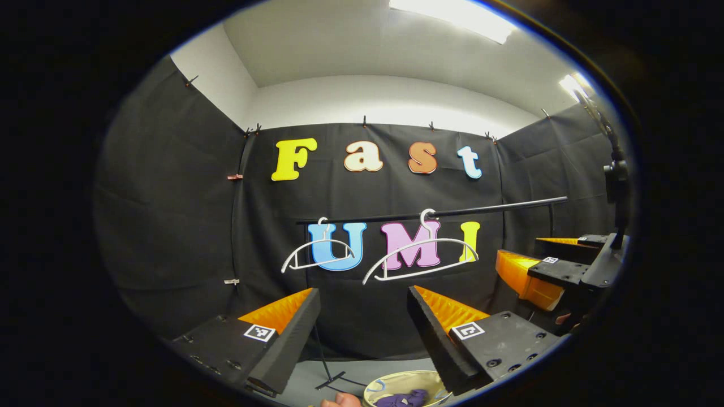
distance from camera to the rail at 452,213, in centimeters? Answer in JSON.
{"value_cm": 44.0}
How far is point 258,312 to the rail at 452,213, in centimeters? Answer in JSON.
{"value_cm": 47.4}
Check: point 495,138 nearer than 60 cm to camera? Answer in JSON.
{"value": false}
